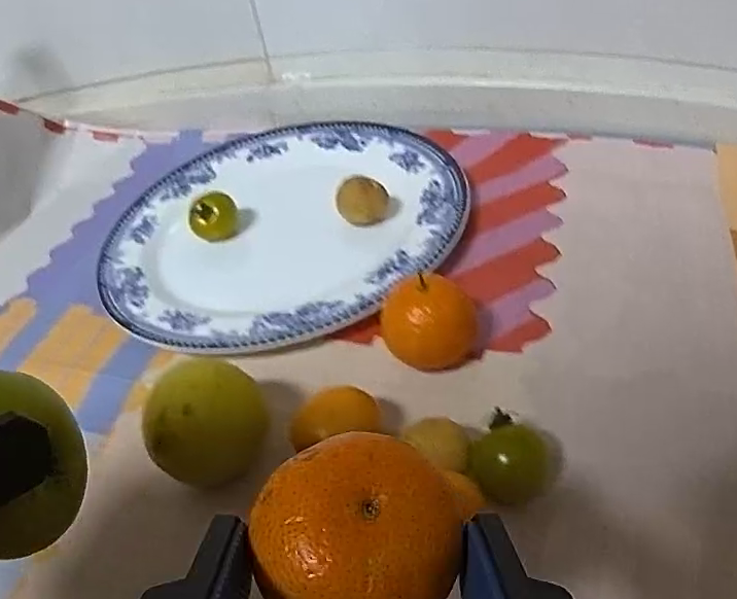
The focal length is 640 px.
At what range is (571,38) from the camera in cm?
36.2

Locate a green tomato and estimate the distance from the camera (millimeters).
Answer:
(511,458), 205 millimeters

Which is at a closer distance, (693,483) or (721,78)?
(693,483)

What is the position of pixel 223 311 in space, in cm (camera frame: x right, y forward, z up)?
(-7.3, 31.5, -0.5)

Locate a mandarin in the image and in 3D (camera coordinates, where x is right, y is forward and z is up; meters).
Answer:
(428, 320), at (0.024, 0.254, -0.008)

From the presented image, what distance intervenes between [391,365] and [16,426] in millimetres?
177

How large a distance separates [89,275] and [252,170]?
0.130 metres

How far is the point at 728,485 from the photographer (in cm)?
20.3

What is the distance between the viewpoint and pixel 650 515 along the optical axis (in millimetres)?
201

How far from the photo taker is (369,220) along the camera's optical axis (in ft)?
1.145

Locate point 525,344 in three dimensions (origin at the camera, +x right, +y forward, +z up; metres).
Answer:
(0.069, 0.273, -0.019)

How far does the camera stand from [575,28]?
1.168 ft

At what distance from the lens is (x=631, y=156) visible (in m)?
0.363

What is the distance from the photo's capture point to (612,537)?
19.8 centimetres

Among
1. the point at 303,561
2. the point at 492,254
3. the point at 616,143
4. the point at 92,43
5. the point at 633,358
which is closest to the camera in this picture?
the point at 303,561

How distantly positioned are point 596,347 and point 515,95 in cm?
19.4

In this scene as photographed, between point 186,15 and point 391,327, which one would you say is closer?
point 391,327

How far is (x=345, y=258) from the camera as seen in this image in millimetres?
335

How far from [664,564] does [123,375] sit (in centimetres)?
25.7
